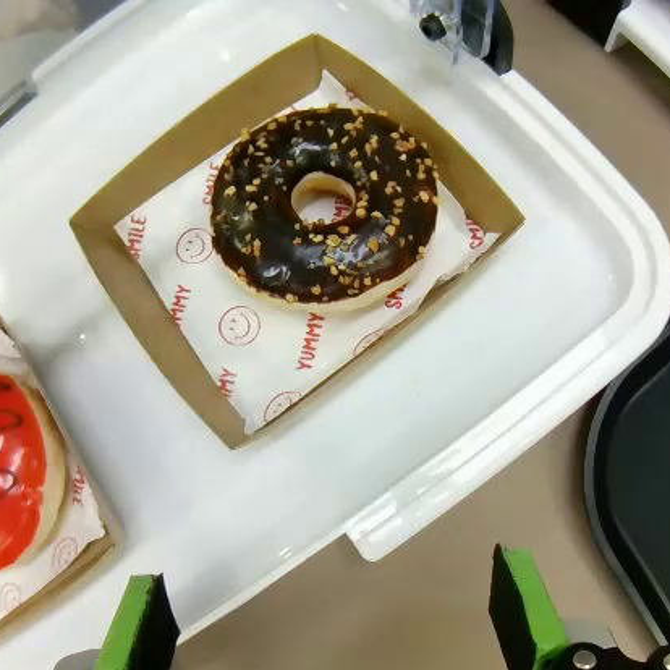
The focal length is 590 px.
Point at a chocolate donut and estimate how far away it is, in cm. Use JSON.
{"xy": [339, 266], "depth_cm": 20.8}
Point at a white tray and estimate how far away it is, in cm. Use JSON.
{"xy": [421, 421], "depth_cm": 22.8}
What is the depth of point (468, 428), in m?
0.22
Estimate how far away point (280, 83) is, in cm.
24.3
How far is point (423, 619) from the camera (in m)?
0.22
